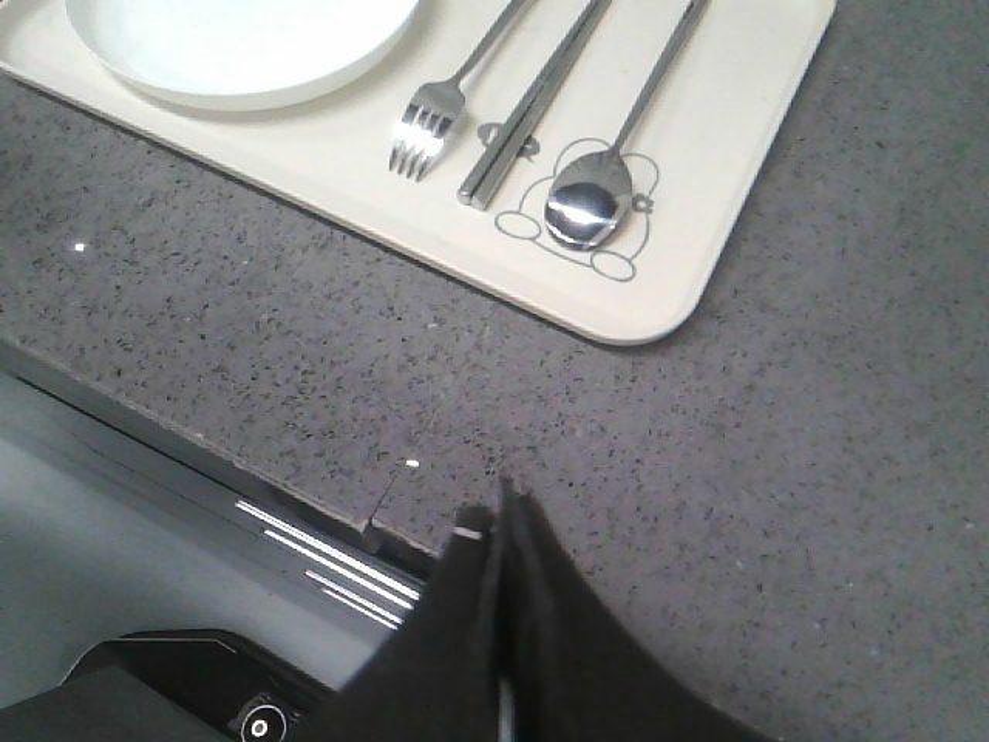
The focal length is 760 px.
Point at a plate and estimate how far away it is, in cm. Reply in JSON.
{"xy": [218, 54], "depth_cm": 38.4}
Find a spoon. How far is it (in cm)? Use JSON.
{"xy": [589, 201], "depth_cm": 33.9}
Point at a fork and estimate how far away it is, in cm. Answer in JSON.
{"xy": [435, 107], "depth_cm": 36.0}
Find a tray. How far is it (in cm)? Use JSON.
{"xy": [317, 153], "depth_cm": 36.0}
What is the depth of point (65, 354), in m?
0.310
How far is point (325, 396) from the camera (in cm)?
30.4
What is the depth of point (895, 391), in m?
0.310
